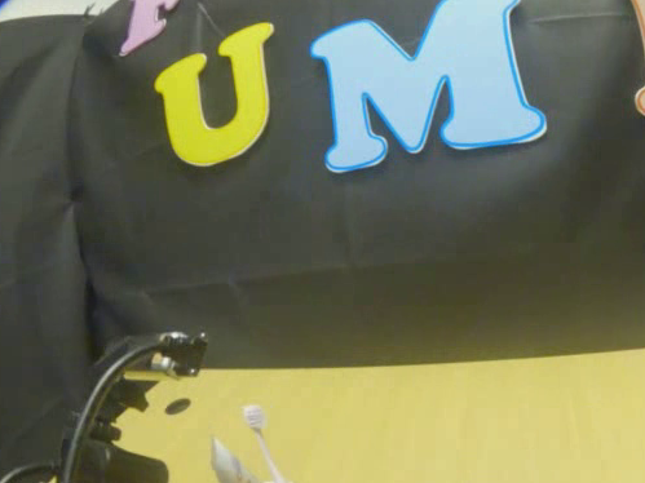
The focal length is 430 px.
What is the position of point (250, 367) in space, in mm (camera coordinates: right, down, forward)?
(-175, 301, 885)

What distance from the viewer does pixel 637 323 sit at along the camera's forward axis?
1.575 ft

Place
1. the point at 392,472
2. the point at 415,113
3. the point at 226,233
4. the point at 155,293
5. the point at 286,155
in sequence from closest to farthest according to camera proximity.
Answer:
the point at 392,472, the point at 415,113, the point at 286,155, the point at 226,233, the point at 155,293

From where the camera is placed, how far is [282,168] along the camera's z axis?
2.577 ft

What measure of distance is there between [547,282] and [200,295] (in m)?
0.712

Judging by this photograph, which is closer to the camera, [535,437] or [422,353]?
[535,437]

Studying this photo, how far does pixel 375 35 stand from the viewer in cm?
63.9

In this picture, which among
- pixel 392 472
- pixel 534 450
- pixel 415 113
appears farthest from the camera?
pixel 415 113

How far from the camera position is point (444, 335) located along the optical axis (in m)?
0.657

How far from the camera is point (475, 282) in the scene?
611 mm

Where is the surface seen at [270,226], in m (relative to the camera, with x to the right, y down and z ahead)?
(-0.102, -0.035, 0.809)

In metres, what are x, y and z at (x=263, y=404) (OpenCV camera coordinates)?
(-0.109, 0.277, 0.608)

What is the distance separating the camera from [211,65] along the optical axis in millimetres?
844

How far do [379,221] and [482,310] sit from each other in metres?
0.239

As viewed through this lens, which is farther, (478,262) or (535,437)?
(478,262)

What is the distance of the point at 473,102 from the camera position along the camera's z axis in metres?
0.557

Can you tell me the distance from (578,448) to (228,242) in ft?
2.461

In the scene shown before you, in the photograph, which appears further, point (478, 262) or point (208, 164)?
point (208, 164)

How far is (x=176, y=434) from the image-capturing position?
571 mm

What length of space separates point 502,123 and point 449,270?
0.273 m

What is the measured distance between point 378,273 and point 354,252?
0.059 m

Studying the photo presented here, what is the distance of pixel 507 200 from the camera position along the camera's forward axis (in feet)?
1.830

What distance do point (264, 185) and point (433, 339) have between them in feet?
1.508
